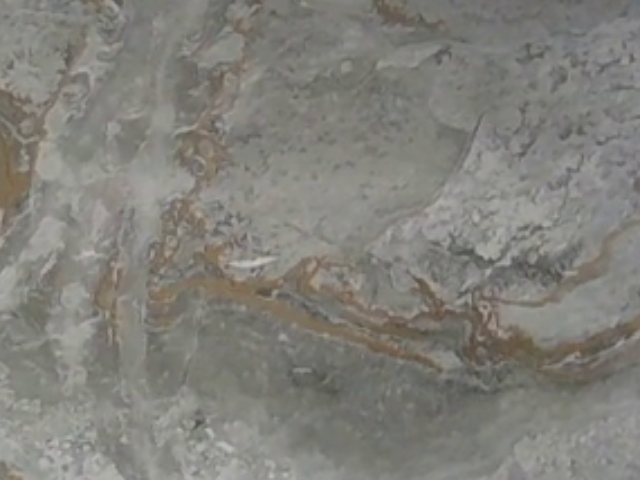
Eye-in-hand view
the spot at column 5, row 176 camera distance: 8.1 inches
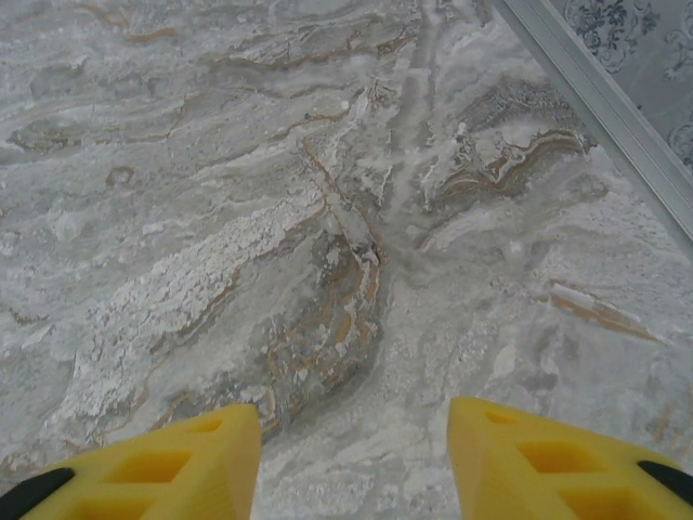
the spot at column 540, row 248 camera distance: 8.0 inches
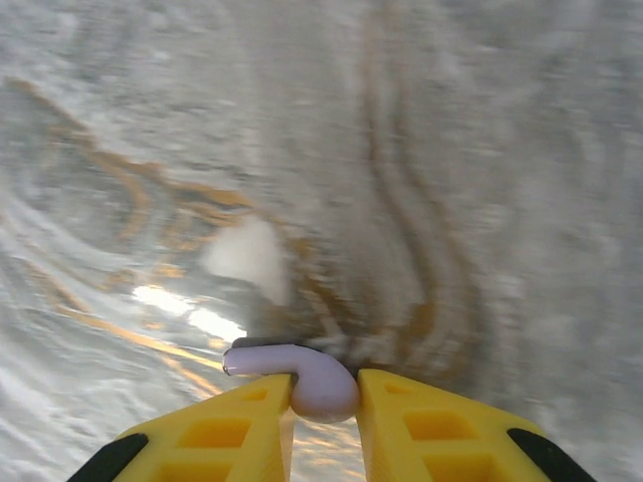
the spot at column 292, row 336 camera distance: 3.7 inches
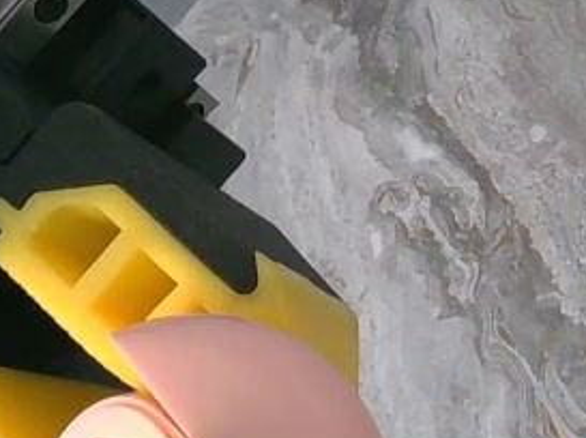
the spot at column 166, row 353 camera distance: 3.9 inches
